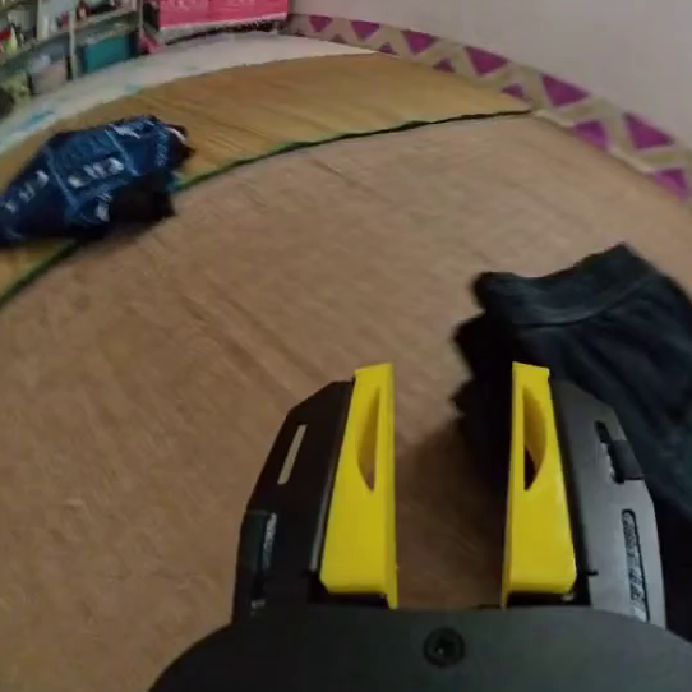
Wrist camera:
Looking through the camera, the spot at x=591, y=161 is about 0.934 m away.
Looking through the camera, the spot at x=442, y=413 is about 0.325 m away.
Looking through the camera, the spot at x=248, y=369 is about 0.349 m away.
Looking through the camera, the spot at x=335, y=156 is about 0.654 m away.
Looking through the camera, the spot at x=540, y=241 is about 0.538 m away.
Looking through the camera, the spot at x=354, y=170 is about 0.623 m away.
